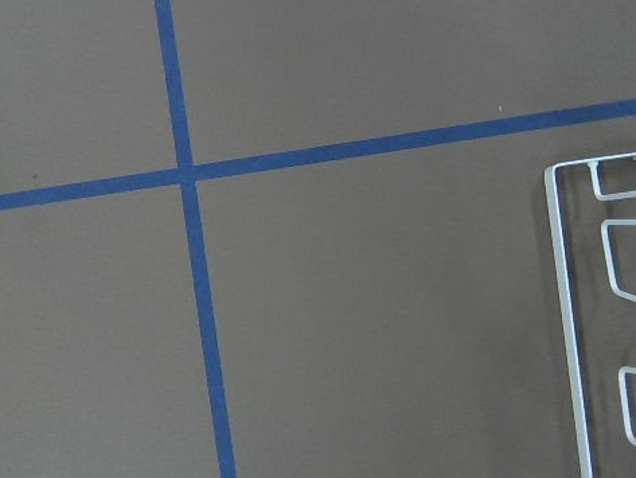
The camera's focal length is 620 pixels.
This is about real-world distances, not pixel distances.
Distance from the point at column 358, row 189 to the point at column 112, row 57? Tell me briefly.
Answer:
About 17.9 centimetres.
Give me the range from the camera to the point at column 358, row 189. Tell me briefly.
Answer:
I'd say 39.2 centimetres.
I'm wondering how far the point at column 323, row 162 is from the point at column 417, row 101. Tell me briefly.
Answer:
roughly 7.0 centimetres
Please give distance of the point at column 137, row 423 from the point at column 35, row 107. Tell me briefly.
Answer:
approx 21.2 centimetres
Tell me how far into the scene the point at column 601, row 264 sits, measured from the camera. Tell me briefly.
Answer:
38.9 centimetres.
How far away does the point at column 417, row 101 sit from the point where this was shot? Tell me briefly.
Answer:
39.1 centimetres from the camera.
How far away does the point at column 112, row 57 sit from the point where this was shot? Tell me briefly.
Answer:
39.5 centimetres from the camera.
